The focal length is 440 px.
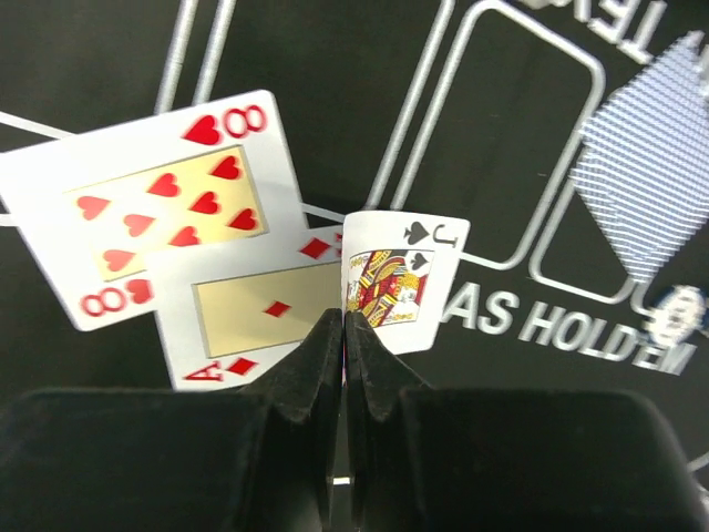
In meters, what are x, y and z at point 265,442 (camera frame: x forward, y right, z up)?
(0.034, -0.007, -0.014)

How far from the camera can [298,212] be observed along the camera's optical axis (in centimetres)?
16.1

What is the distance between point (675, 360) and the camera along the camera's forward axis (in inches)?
10.57

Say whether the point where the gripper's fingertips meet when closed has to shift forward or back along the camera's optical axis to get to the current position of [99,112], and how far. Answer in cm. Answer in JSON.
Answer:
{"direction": "back", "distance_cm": 1.9}

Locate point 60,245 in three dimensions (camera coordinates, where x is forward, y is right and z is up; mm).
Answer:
(140, -95, 6)

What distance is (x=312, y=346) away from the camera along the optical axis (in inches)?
4.21

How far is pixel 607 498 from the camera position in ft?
0.096

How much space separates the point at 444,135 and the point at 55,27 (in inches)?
5.06

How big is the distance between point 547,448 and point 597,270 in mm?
219

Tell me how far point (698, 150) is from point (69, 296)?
0.283 metres

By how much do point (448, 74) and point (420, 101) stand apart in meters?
0.014

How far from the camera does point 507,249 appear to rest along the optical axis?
19.7cm

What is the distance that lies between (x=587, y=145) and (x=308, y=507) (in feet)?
0.623

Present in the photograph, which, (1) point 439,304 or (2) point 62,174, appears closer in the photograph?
(2) point 62,174

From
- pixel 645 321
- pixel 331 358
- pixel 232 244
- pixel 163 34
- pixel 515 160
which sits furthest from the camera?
pixel 645 321

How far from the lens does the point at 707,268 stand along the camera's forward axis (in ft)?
0.808

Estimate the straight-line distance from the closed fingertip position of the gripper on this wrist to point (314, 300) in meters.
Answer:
0.030

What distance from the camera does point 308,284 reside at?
0.172 metres

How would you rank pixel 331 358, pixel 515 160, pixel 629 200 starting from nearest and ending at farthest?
pixel 331 358 < pixel 515 160 < pixel 629 200

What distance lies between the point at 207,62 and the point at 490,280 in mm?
145

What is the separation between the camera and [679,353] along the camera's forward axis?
267 mm

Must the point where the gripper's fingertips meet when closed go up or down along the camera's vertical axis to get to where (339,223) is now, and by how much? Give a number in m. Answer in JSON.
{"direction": "up", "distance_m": 0.034}

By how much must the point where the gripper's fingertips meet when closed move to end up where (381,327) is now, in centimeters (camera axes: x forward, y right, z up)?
(3.4, 1.5, -0.8)

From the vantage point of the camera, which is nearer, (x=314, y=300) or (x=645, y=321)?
(x=314, y=300)

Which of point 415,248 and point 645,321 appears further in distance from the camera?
point 645,321

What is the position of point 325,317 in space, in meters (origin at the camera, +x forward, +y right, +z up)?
(0.134, -0.008, -0.016)

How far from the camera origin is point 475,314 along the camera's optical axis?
8.06 inches
